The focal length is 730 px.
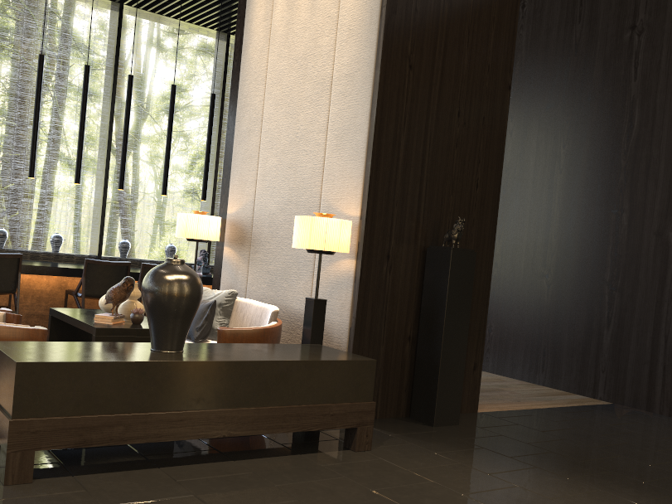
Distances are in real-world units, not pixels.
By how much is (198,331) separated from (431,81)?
2.43 metres

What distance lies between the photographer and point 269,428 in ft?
12.2

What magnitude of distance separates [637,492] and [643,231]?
3267 millimetres

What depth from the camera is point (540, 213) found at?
745 cm

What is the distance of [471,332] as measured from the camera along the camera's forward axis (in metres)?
5.48

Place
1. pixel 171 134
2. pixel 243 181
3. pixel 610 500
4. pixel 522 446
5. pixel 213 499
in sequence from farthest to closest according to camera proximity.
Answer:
1. pixel 171 134
2. pixel 243 181
3. pixel 522 446
4. pixel 610 500
5. pixel 213 499

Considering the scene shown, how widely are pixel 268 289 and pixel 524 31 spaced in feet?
13.6

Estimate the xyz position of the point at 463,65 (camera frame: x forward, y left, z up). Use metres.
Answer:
(5.27, -0.91, 1.32)

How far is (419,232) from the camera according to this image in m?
5.12

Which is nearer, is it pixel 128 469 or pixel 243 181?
pixel 128 469

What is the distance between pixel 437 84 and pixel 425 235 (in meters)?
1.05

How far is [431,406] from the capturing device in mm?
4932

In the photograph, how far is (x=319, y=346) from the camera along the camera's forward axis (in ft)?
14.8

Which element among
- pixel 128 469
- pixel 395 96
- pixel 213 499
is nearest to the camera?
pixel 213 499

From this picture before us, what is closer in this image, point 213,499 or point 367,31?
point 213,499

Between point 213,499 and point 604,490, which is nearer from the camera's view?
point 213,499

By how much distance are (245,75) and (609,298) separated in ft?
12.6

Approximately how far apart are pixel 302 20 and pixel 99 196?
460 cm

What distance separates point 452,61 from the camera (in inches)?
205

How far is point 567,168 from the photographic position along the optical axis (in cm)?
724

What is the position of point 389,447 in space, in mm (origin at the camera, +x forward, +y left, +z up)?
(4246, -308, -1137)

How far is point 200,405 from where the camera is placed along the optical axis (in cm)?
351

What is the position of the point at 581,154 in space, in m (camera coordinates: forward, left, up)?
(7.13, -2.35, 0.93)
